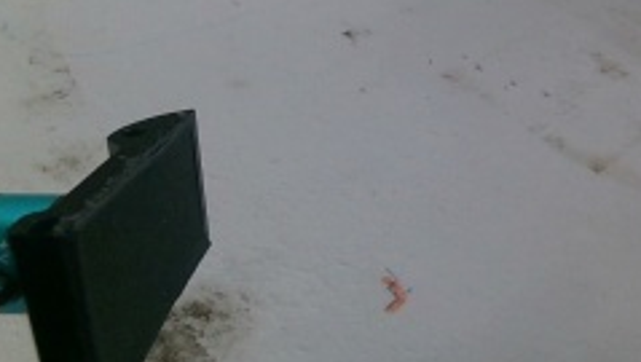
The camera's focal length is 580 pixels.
For this photo, is the point at (280, 22) or the point at (414, 140) closer to the camera? -> The point at (414, 140).
What's the distance to the point at (435, 264) from the camera position? Measure in mm. -> 163 millimeters.
If I drew a straight line from the point at (231, 183) to the point at (435, 264), how long would it be? Measure in mm. -> 67 millimeters.
What distance is the point at (502, 65) from the camera at? Measure in mm. -> 244 millimeters.
What depth does the camera see the point at (631, 242) at? Measure in mm. -> 171 millimeters.
Please report how much more distance separates the camera from the point at (245, 81) than from the point at (231, 183). Measure in mm. -> 42 millimeters.
how far the point at (502, 65) from the point at (245, 81)
Measure in mm. -> 110 millimeters.
